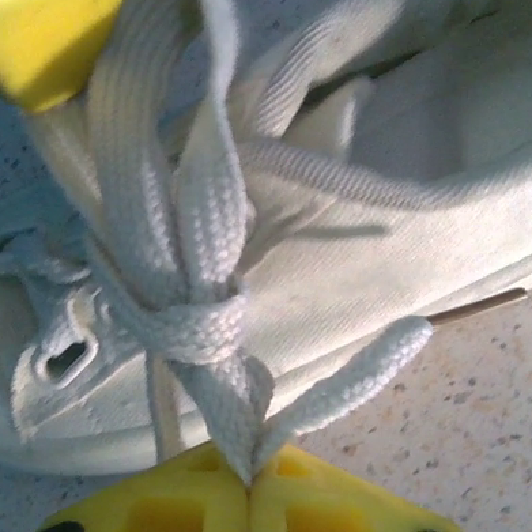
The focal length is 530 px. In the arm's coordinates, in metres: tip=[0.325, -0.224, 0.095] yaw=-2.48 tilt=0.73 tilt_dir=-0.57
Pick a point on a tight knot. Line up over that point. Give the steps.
Tight knot: at (197, 328)
Going straight down, the gripper lands at: (323, 435)
Gap right in the picture ≈ 0.000 m
Gap up in the picture ≈ 0.023 m
Picture right, in the arm's axes = (cos(yaw), sin(yaw)) = (cos(-2.48), sin(-2.48)) = (-0.789, -0.614)
Picture up, in the arm's axes = (-sin(yaw), cos(yaw)) = (0.614, -0.789)
Move = gap right × picture right + gap up × picture up = 0.000 × (-0.789, -0.614) + 0.023 × (0.614, -0.789) = (0.014, -0.018) m
Goal = tip + move = (0.325, -0.224) + (0.014, -0.018) = (0.339, -0.242) m
Length of the move = √(0.014² + (-0.018)²) = 0.023 m
Lined up already (within 0.02 m)? 0.023 ≥ 0.02, so no
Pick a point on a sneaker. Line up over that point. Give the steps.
Sneaker: at (446, 185)
Going straight down, the gripper lands at: (323, 435)
Gap right in the picture ≈ 0.036 m
Gap up in the picture ≈ 0.051 m
Picture right, in the arm's axes = (cos(yaw), sin(yaw)) = (cos(-2.48), sin(-2.48)) = (-0.789, -0.614)
Picture up, in the arm's axes = (-sin(yaw), cos(yaw)) = (0.614, -0.789)
Move = gap right × picture right + gap up × picture up = 0.036 × (-0.789, -0.614) + 0.051 × (0.614, -0.789) = (0.003, -0.062) m
Goal = tip + move = (0.325, -0.224) + (0.003, -0.062) = (0.328, -0.286) m
Length of the move = √(0.003² + (-0.062)²) = 0.062 m
Lined up already (within 0.02 m)? 0.062 ≥ 0.02, so no
